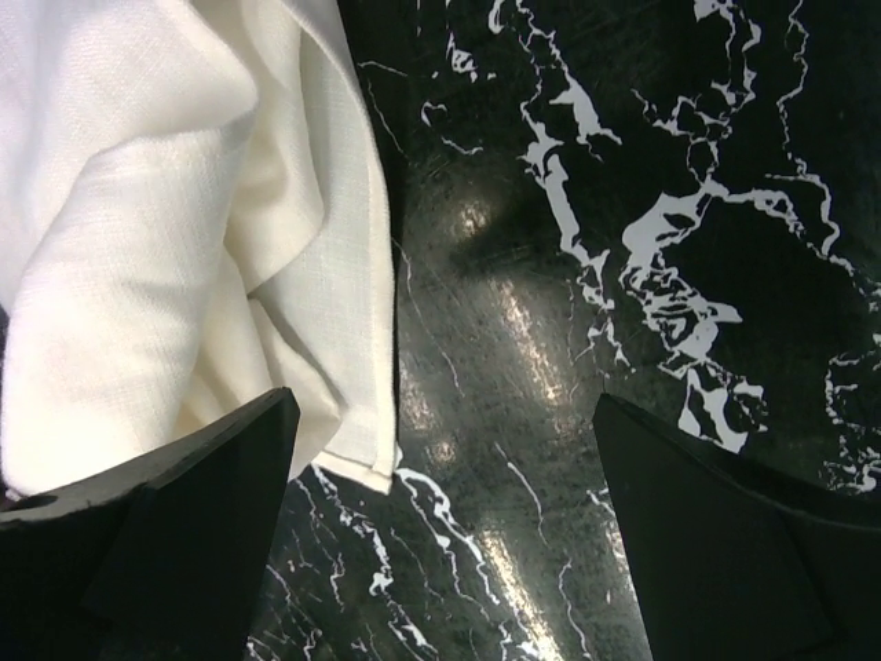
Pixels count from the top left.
- the cream off-white cloth napkin at x=197, y=254 L/R of the jaws: Left
- the cream off-white cloth napkin at x=197, y=254 forward offset from the fingertips along the tool axis: 0.038 m
